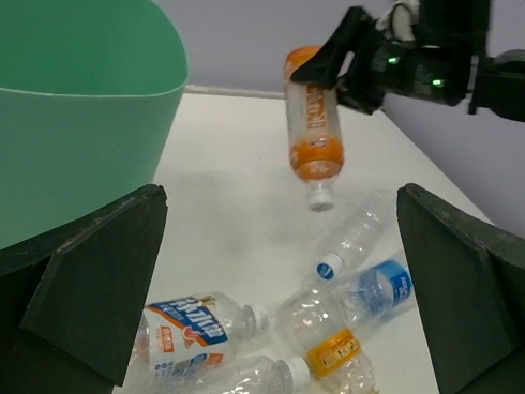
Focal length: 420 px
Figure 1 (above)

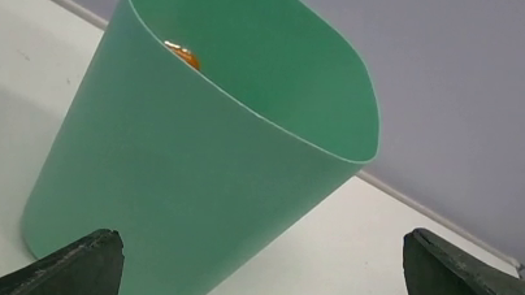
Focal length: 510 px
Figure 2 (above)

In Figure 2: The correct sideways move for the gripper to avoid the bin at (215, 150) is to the right.
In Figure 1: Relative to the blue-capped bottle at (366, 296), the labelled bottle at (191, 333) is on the left in the image.
